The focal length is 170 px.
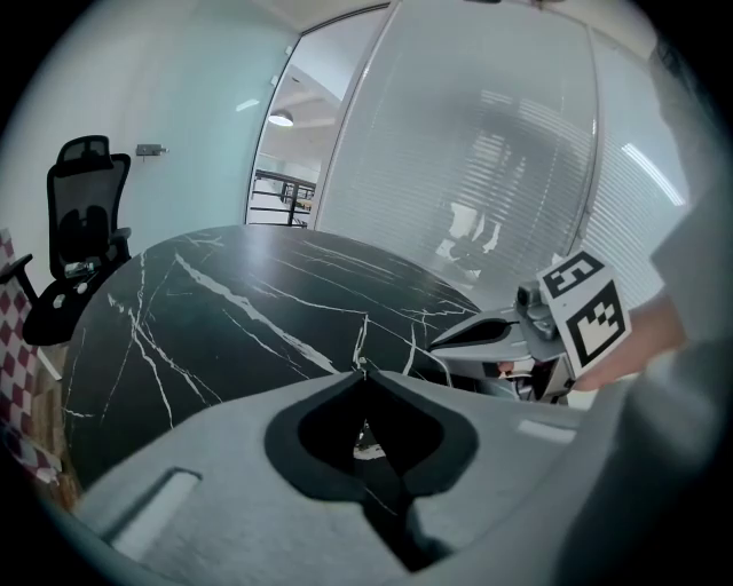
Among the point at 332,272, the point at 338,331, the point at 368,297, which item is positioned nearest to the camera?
the point at 338,331

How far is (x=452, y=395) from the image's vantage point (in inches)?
2.63

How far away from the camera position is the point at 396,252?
28.66 inches

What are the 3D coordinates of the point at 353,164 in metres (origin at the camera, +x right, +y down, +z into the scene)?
(-0.062, -0.600, 0.708)

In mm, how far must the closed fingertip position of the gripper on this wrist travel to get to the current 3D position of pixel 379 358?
84

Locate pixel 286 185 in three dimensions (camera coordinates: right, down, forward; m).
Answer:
(-1.013, -1.343, 1.895)

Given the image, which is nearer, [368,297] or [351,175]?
[368,297]

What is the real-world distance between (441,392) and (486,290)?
668 millimetres

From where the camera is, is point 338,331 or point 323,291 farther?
point 323,291

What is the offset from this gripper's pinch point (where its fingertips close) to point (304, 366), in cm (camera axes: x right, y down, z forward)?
(-6.7, 1.9, 4.2)

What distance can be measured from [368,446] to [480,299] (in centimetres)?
66.7

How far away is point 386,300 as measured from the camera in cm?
32.0

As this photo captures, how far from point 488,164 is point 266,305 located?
794 mm

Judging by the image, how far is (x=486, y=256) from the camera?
0.562m

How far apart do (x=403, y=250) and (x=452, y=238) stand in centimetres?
20.3

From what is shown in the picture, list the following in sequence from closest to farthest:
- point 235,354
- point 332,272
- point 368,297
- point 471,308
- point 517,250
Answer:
1. point 235,354
2. point 368,297
3. point 332,272
4. point 471,308
5. point 517,250

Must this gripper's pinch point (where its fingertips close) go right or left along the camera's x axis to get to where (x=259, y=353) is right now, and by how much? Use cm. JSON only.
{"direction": "left", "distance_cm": 11.1}

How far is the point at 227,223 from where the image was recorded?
1.208 meters

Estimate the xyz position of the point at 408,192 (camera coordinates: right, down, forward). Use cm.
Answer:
(17.0, -40.0, 63.8)

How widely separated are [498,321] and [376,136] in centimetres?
86.3

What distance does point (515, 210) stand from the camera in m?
0.469

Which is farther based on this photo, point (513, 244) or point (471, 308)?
point (513, 244)

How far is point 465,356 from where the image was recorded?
0.491 ft

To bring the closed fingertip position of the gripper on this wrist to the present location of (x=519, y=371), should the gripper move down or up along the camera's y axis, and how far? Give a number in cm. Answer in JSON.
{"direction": "down", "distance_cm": 2.0}

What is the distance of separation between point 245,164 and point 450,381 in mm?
1828

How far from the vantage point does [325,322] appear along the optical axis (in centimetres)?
21.7

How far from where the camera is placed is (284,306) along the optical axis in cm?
21.8
